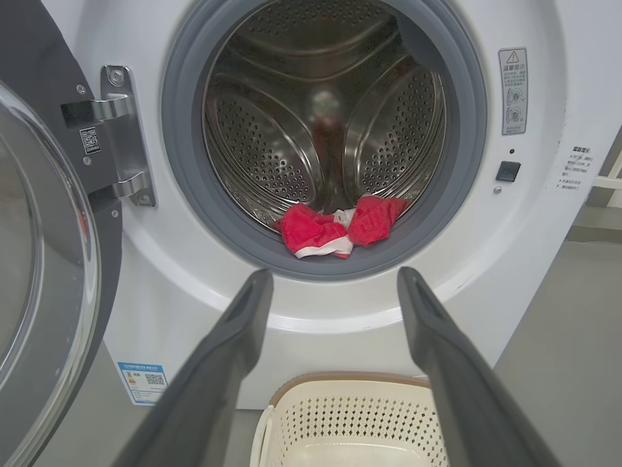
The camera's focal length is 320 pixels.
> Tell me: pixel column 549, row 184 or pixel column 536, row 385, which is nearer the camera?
Pixel column 549, row 184.
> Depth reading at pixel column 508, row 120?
29.9 centimeters.
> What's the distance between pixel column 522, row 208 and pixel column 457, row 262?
9.8 centimeters.
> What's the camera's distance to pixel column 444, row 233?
37.2 centimeters.
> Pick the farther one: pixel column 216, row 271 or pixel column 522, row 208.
Pixel column 216, row 271.
